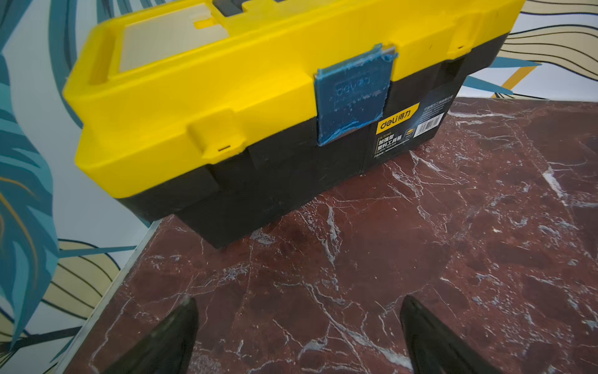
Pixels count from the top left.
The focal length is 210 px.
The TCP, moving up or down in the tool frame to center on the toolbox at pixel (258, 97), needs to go 8 centimetres up.
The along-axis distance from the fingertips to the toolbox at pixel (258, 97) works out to 8 centimetres.
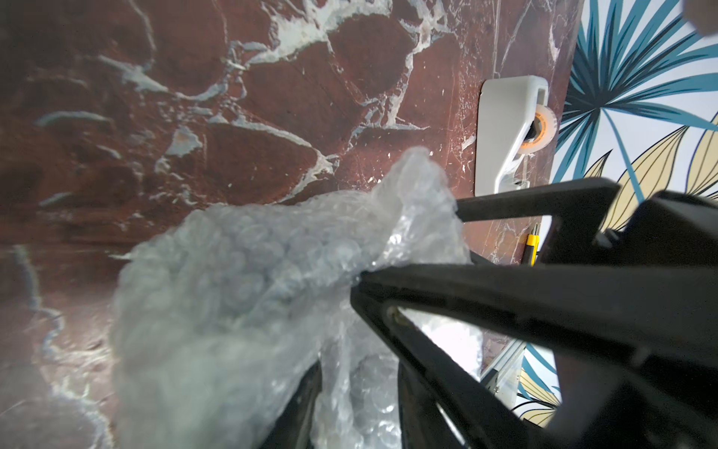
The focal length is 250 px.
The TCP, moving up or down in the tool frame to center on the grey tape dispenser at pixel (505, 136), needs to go 5 centimetres up.
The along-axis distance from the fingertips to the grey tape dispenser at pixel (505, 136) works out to 21 centimetres.
